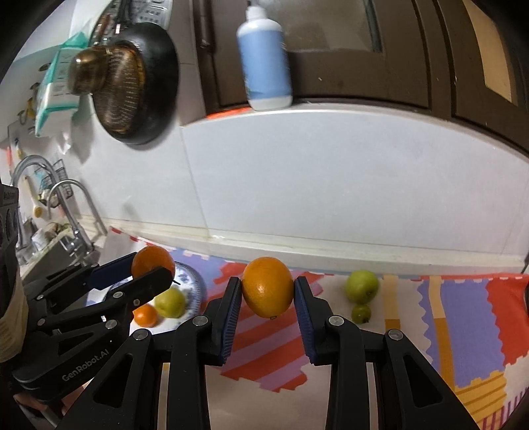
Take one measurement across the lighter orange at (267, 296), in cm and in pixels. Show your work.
Actual span ≈ 3.7 cm
Edge pixels: (267, 256), (267, 318)
Span in the image = 318 - 256 = 62 px
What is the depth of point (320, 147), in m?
0.224
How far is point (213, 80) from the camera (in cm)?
26.4
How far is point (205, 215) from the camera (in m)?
0.346
